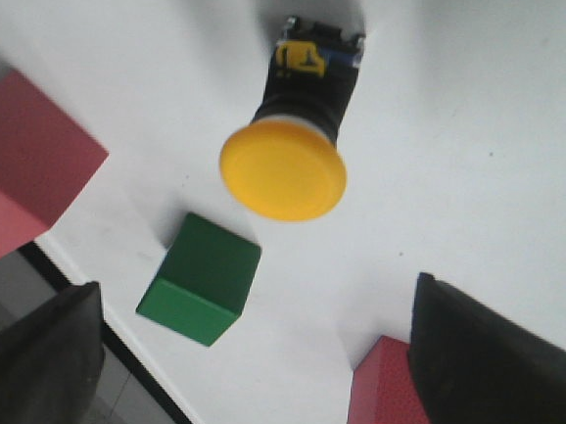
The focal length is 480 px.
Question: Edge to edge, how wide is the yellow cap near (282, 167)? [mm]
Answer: 35 millimetres

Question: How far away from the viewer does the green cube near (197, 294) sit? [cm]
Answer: 24.4 centimetres

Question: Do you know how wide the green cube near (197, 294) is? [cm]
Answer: 4.7 centimetres

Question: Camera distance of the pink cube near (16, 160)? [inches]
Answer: 8.4 inches

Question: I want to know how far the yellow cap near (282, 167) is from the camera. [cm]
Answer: 12.9 centimetres

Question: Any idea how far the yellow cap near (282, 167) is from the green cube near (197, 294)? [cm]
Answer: 13.2 centimetres

